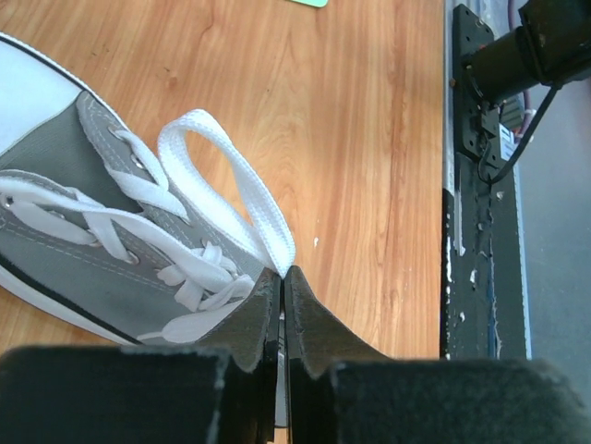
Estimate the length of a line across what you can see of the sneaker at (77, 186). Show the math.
Real span ≈ 9.2 cm
Edge pixels: (33, 303), (108, 107)
Span in pixels = √((108 − 33)² + (303 − 107)²) = 210 px
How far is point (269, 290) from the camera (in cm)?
11.4
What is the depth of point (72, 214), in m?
0.16
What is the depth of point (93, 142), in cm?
16.6
